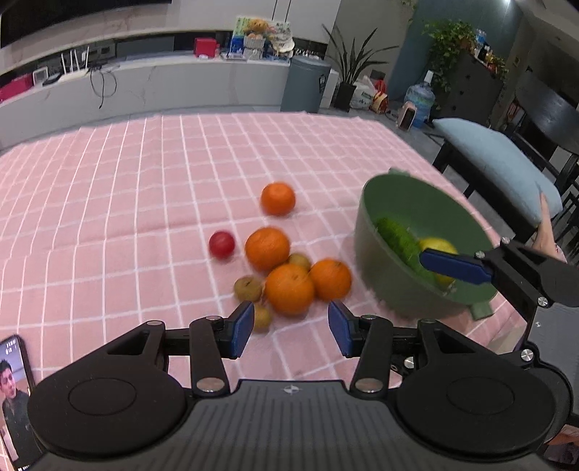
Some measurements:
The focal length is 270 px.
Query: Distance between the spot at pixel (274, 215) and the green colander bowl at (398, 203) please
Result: 0.168 meters
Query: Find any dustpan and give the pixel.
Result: can't see any dustpan
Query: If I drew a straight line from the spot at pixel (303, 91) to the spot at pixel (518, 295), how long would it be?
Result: 1.600 meters
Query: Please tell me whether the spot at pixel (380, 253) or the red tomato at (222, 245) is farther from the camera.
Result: the red tomato at (222, 245)
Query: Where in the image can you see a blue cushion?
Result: (499, 163)
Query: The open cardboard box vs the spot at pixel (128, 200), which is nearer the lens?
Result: not visible
